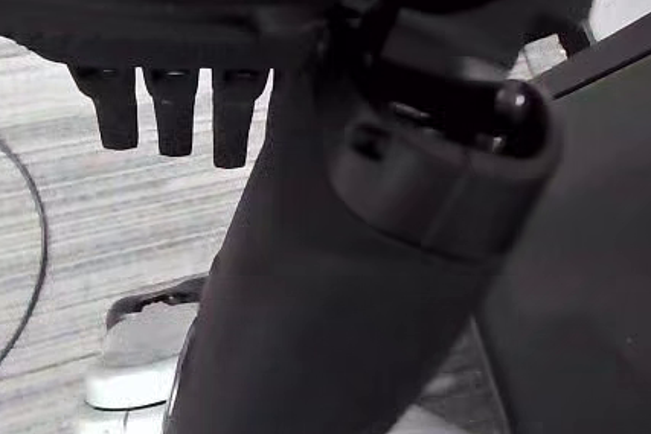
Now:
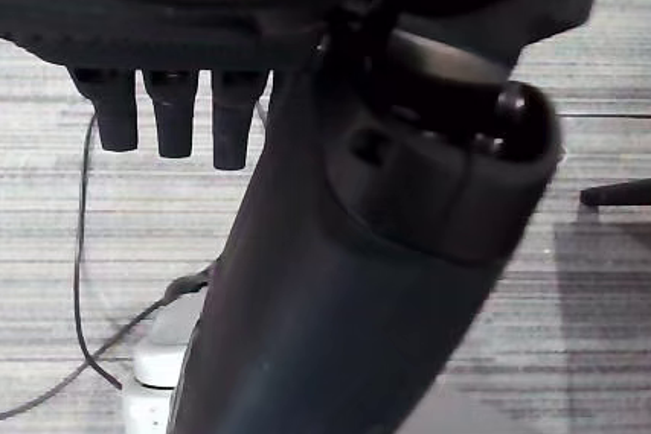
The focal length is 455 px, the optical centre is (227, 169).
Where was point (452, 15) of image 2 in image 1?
on the gripper
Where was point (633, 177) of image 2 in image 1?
out of view
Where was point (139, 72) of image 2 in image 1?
on the gripper
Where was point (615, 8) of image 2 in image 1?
out of view
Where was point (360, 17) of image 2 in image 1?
on the gripper
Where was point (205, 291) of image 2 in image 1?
on the gripper
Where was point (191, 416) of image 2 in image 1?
on the gripper
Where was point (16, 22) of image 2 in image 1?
on the gripper
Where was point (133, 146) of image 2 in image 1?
on the gripper
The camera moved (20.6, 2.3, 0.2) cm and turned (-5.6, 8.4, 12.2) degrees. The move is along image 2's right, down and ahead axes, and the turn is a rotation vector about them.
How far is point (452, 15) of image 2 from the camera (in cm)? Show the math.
Match in image 1: it moves with the camera, so can't triangulate
Depth ~ 5.2 cm
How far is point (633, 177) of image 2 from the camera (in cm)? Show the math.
Match in image 1: out of view, so can't triangulate
Depth ~ 61.1 cm
